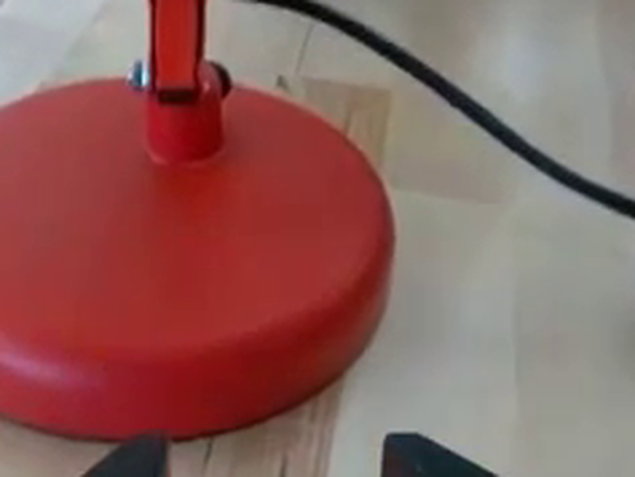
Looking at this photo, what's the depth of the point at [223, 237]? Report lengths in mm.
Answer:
240
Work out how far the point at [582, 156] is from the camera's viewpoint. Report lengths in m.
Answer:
0.34
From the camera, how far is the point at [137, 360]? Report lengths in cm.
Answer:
20
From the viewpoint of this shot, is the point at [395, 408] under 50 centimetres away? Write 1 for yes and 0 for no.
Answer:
1
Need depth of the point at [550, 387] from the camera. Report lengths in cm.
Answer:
24
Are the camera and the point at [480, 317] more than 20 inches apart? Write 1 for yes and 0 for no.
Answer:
0
